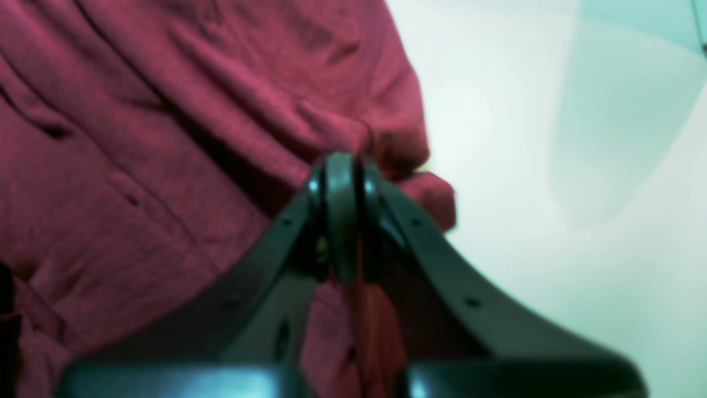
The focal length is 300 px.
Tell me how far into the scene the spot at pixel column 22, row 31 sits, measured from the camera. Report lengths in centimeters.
15.5 cm
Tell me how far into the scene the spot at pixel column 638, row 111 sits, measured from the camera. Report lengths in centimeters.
23.8 cm
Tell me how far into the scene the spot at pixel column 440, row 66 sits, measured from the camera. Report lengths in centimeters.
20.2 cm
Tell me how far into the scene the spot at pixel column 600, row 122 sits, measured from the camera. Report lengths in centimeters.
22.7 cm
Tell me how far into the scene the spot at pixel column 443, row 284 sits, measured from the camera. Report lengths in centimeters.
6.1 cm
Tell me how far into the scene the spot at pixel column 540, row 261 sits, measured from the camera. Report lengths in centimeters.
20.6 cm
